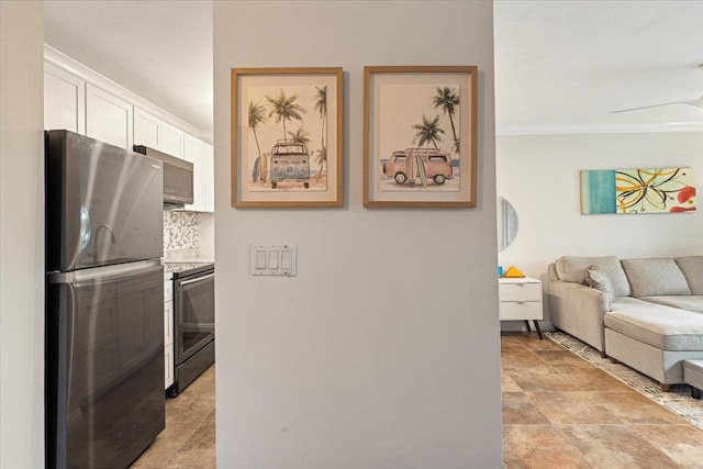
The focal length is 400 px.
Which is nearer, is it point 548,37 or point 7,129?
point 7,129

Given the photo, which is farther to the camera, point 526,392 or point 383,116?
point 526,392

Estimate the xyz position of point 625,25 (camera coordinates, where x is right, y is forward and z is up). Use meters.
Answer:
(1.69, 2.44, 1.28)

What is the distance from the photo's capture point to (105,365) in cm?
186

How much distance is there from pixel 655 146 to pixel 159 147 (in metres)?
5.59

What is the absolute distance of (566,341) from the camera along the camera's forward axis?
4371 mm

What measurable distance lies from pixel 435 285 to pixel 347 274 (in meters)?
0.32

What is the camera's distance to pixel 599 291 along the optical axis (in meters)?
3.86

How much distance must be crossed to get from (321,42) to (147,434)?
2228 mm

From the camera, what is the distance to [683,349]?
9.64ft

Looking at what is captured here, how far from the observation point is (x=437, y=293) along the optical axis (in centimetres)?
144

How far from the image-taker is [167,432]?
2.46 m

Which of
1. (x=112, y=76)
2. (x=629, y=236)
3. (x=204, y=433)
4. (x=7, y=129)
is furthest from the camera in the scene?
(x=629, y=236)

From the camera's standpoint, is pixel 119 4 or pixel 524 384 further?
pixel 524 384

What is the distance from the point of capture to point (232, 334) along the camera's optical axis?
56.8 inches

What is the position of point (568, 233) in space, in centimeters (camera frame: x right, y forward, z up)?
(266, 487, 1)

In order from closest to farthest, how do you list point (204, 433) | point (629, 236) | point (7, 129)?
point (7, 129)
point (204, 433)
point (629, 236)

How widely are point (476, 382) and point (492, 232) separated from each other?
547mm

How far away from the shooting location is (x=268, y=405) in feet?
4.72

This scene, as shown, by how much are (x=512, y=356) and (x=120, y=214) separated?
3563 millimetres

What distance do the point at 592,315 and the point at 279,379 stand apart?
3583 mm

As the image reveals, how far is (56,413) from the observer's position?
1.63m

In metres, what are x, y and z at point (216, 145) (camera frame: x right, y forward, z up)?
(-0.48, 1.43, 0.32)
